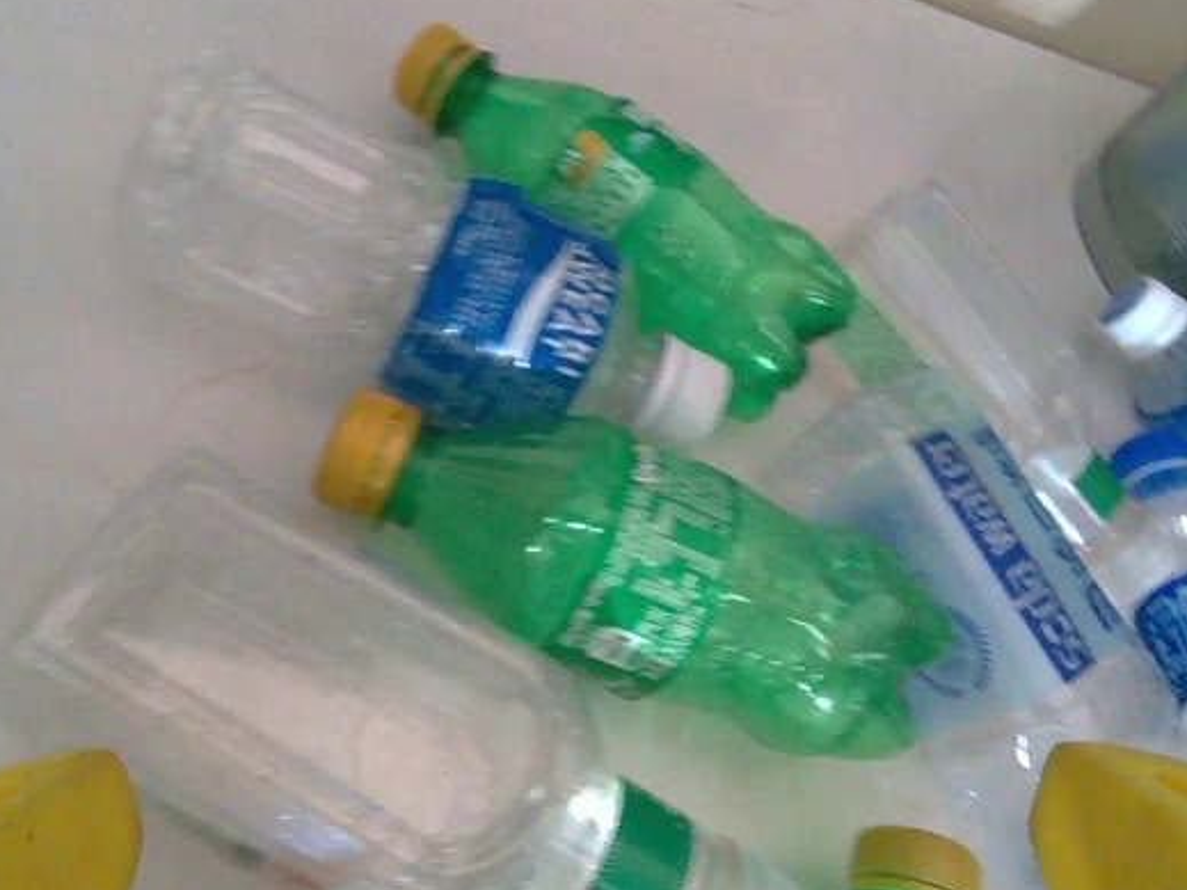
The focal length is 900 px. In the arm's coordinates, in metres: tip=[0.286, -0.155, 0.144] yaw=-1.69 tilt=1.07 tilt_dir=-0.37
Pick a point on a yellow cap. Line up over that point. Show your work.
Yellow cap: pixel (376, 431)
Going straight down, the gripper lands at: (398, 887)
Gap right in the image ≈ -0.013 m
Gap up in the image ≈ 0.094 m
Image right, in the arm's axes = (cos(yaw), sin(yaw)) = (cos(-1.69), sin(-1.69)) = (-0.119, -0.993)
Image up, in the arm's axes = (-sin(yaw), cos(yaw)) = (0.993, -0.119)
Move = gap right × image right + gap up × image up = -0.013 × (-0.119, -0.993) + 0.094 × (0.993, -0.119) = (0.095, 0.002) m
Target = tip + move = (0.286, -0.155) + (0.095, 0.002) = (0.381, -0.153) m
Length of the move = √(0.095² + 0.002²) = 0.095 m
Lined up already (within 0.02 m)? 0.095 ≥ 0.02, so no
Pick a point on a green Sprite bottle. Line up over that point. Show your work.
Green Sprite bottle: pixel (609, 550)
Going straight down, the gripper lands at: (398, 887)
Gap right in the image ≈ 0.038 m
Gap up in the image ≈ 0.068 m
Image right, in the arm's axes = (cos(yaw), sin(yaw)) = (cos(-1.69), sin(-1.69)) = (-0.119, -0.993)
Image up, in the arm's axes = (-sin(yaw), cos(yaw)) = (0.993, -0.119)
Move = gap right × image right + gap up × image up = 0.038 × (-0.119, -0.993) + 0.068 × (0.993, -0.119) = (0.063, -0.046) m
Target = tip + move = (0.286, -0.155) + (0.063, -0.046) = (0.349, -0.201) m
Length of the move = √(0.063² + (-0.046)²) = 0.078 m
Lined up already (within 0.02 m)? 0.078 ≥ 0.02, so no
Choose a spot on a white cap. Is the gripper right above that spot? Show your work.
White cap: pixel (682, 412)
Going straight down, the gripper lands at: (398, 887)
Gap right in the image ≈ 0.069 m
Gap up in the image ≈ 0.123 m
Image right, in the arm's axes = (cos(yaw), sin(yaw)) = (cos(-1.69), sin(-1.69)) = (-0.119, -0.993)
Image up, in the arm's axes = (-sin(yaw), cos(yaw)) = (0.993, -0.119)
Move = gap right × image right + gap up × image up = 0.069 × (-0.119, -0.993) + 0.123 × (0.993, -0.119) = (0.114, -0.083) m
Target = tip + move = (0.286, -0.155) + (0.114, -0.083) = (0.400, -0.238) m
Length of the move = √(0.114² + (-0.083)²) = 0.141 m
Lined up (within 0.02 m)? 0.141 ≥ 0.02, so no
